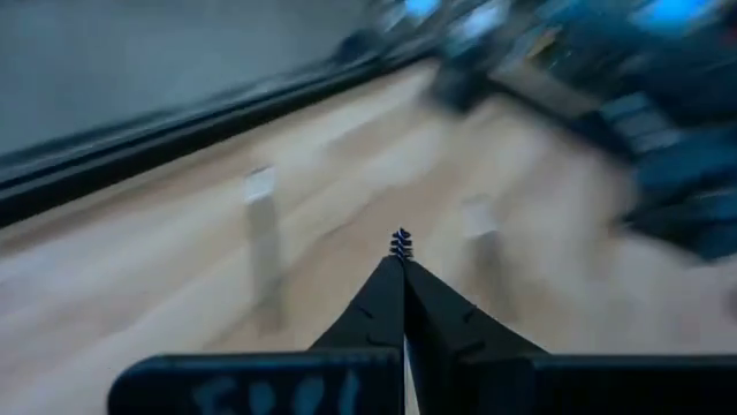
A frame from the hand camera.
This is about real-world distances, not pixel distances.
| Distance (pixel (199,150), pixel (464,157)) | 26.5 cm |
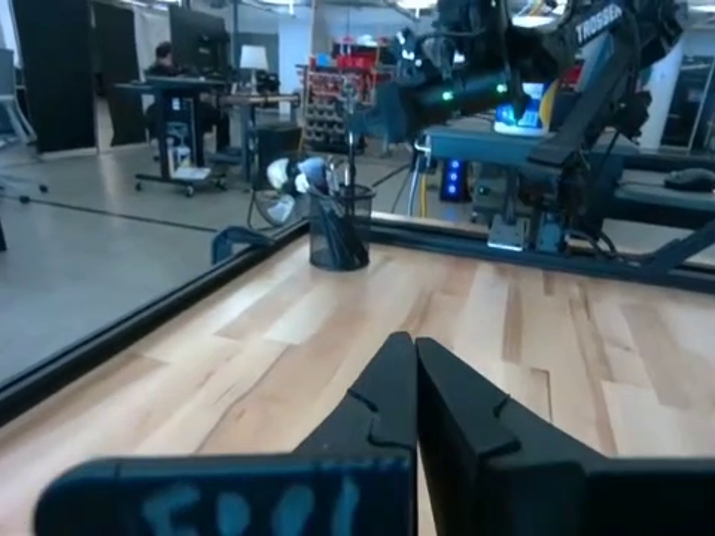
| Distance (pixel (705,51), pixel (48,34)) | 529.2 cm |
